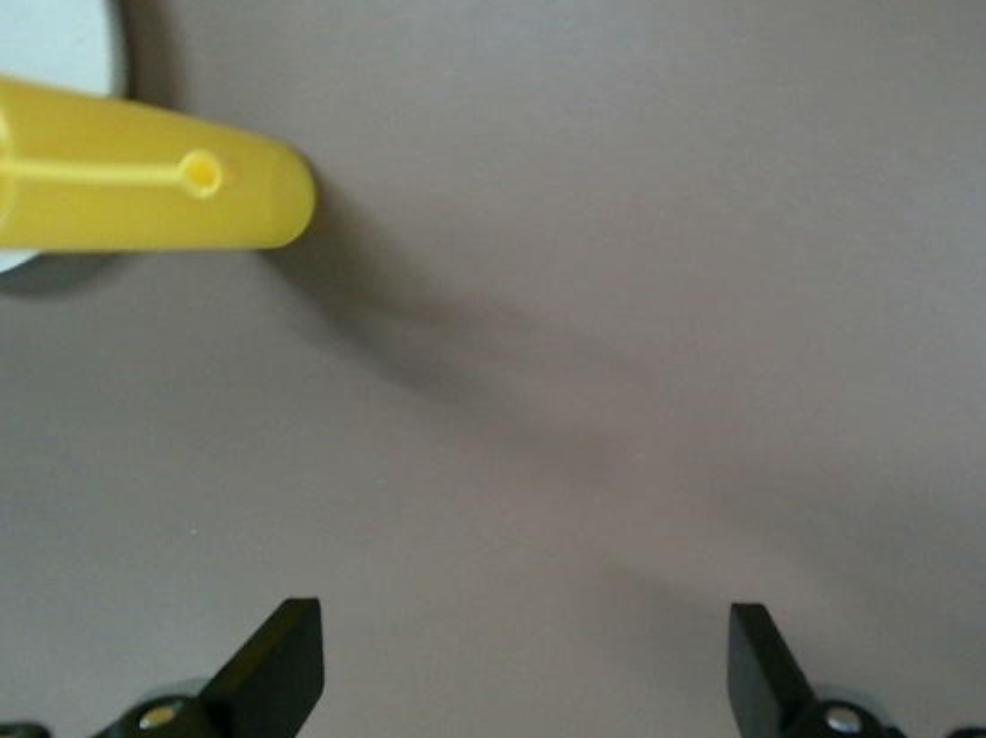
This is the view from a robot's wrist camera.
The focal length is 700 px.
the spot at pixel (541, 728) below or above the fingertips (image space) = below
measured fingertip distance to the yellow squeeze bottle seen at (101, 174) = 17.7cm
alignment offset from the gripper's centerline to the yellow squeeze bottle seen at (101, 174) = left 12.8cm; up 11.1cm
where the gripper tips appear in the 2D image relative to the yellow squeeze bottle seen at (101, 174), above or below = below
